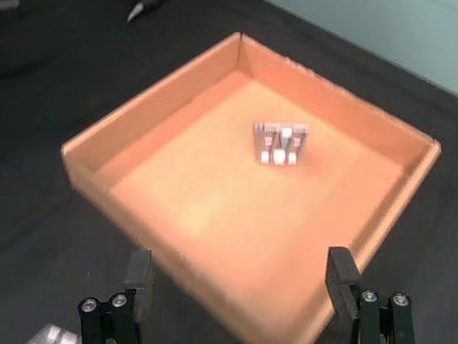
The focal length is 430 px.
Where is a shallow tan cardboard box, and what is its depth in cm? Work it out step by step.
Pixel: (242, 231)
Edges: (131, 101), (367, 260)
Apparent span = √((367 - 131)² + (260 - 101)²) = 285 px
Real span ≈ 20.0 cm
Distance from the camera = focal length × real span / apparent span = 430 × 20.0 / 285 = 30.2 cm
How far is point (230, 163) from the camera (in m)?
0.35
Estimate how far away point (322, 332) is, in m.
0.27
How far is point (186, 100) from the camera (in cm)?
39.3
